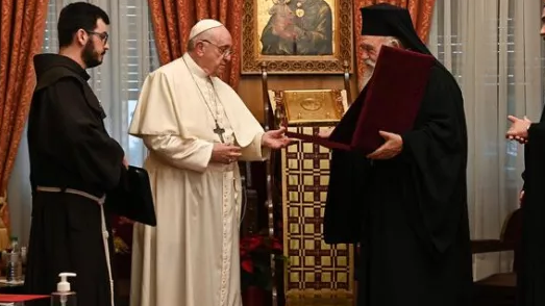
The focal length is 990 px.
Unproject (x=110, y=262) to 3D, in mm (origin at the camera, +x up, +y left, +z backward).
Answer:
(-557, 818, -5042)

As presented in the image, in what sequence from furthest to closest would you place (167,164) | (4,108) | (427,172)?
1. (4,108)
2. (167,164)
3. (427,172)

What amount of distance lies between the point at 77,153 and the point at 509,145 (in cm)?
376

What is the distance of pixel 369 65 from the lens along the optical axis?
5.09 meters

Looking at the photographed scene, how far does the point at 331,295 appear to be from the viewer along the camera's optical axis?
6.45 meters

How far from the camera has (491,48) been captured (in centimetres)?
727

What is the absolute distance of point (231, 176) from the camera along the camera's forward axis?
18.8 feet

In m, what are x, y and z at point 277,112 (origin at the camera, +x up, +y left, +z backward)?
(0.27, -0.03, -6.63)

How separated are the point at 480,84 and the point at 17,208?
3443 mm

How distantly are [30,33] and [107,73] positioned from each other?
0.59 m

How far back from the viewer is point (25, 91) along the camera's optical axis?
6771 mm

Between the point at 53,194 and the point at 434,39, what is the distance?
3.49 m

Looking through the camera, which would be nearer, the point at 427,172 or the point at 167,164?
the point at 427,172

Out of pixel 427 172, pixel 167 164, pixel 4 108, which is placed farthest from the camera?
pixel 4 108

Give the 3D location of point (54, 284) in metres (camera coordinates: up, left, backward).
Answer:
(-0.64, 1.06, -4.83)

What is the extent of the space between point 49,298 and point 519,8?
169 inches

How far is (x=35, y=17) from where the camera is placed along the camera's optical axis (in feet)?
22.3

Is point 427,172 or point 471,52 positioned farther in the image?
point 471,52

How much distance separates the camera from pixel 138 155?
7.09 m

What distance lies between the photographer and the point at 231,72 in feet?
23.1

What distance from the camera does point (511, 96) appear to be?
7.36 metres

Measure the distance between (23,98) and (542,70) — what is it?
3743 mm

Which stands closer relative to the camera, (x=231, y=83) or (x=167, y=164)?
(x=167, y=164)
